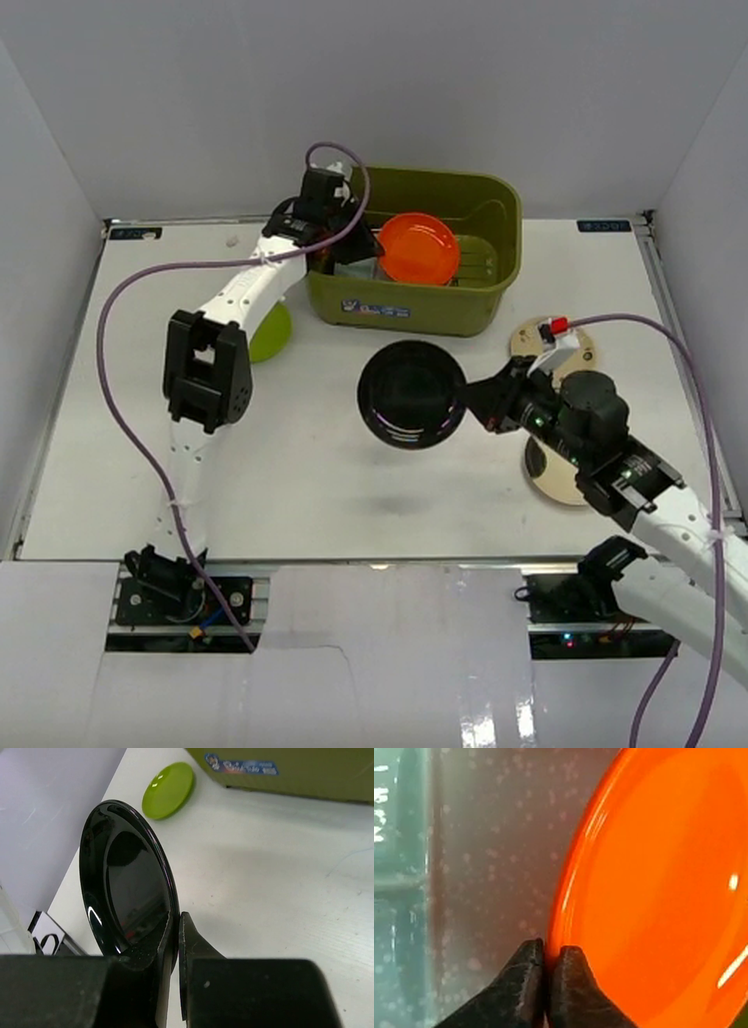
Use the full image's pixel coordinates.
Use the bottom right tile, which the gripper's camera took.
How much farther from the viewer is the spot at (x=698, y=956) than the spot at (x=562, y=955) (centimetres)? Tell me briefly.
8.5 centimetres.
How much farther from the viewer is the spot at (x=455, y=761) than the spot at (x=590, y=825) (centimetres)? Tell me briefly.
5.6 centimetres.
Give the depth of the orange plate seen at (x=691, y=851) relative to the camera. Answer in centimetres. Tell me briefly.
Roughly 19.4 centimetres from the viewpoint.
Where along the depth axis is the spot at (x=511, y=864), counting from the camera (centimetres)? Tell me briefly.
20.1 centimetres or so.
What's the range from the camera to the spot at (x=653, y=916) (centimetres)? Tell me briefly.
Looks like 18.9 centimetres.
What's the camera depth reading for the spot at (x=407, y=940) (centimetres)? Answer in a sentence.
It's 18.4 centimetres away.
